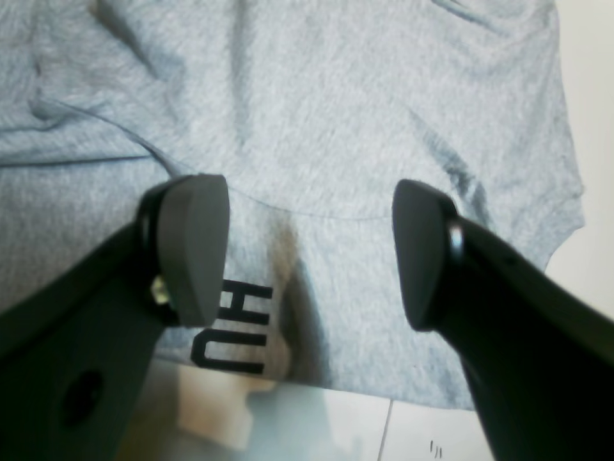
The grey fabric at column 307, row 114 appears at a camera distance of 203 millimetres.
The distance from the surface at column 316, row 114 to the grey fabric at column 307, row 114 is 6 millimetres.
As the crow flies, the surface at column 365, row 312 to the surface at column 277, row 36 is 166 millimetres.
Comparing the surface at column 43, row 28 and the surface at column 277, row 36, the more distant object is the surface at column 277, row 36.
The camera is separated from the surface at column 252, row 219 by 186 millimetres.
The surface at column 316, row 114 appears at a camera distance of 204 millimetres.
